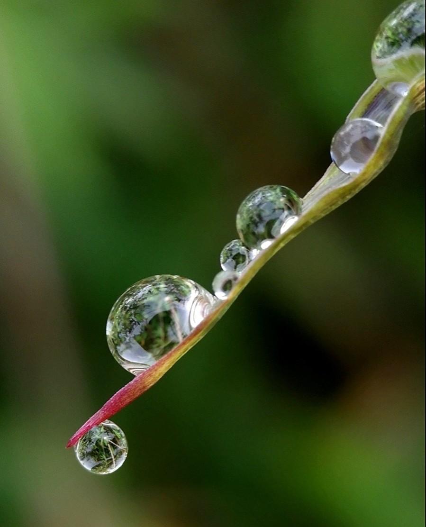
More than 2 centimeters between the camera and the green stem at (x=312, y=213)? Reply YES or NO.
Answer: YES
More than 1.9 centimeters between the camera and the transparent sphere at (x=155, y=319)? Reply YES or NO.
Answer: YES
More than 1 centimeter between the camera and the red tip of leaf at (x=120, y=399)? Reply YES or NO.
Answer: YES
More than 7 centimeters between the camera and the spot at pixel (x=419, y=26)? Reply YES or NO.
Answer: NO
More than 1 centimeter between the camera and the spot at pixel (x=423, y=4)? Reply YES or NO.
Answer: YES
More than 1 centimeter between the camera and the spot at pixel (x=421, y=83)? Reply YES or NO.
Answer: YES
